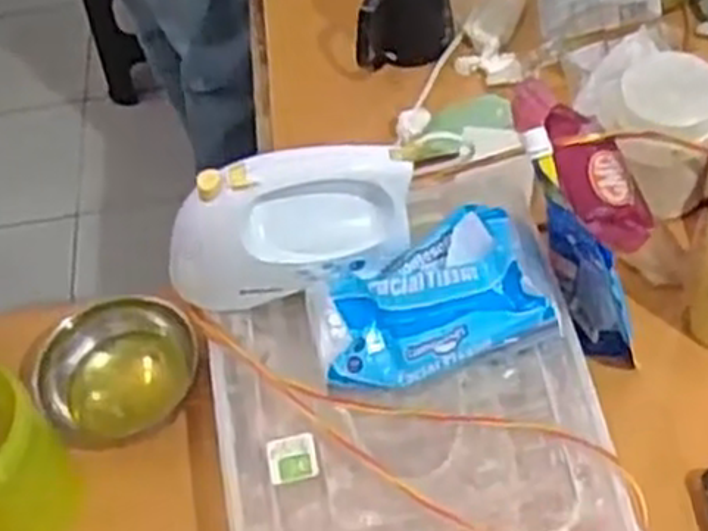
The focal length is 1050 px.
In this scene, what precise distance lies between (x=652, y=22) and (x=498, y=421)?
433 mm

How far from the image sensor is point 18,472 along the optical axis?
0.767m

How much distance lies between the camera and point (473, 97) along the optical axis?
3.491ft

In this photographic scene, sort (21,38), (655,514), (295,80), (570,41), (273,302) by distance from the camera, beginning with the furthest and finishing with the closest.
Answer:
(21,38), (295,80), (570,41), (273,302), (655,514)

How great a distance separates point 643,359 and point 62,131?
1534 millimetres

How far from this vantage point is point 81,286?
190.4 cm

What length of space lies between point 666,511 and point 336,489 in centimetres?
25.1

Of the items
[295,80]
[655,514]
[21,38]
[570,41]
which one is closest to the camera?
[655,514]

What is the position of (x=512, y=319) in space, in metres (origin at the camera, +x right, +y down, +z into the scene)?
(0.118, 0.041, 0.772)

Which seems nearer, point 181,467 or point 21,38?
point 181,467

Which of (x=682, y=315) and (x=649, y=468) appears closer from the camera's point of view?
(x=649, y=468)

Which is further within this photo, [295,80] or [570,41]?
[295,80]

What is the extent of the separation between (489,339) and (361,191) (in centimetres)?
15.1

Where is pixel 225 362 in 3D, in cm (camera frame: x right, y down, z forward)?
(-10.1, 7.8, 84.8)

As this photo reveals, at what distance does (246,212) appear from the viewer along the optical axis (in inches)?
31.44

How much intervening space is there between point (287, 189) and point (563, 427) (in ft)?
0.907

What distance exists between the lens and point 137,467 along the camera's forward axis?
0.865m

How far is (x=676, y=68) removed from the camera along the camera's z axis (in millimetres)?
888

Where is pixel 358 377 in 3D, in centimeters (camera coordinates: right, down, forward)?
(0.4, 8.3, 77.7)

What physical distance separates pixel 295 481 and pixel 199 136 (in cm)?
80.5

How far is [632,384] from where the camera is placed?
866 mm

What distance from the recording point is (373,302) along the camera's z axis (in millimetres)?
778

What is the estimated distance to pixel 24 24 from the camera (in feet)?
7.976
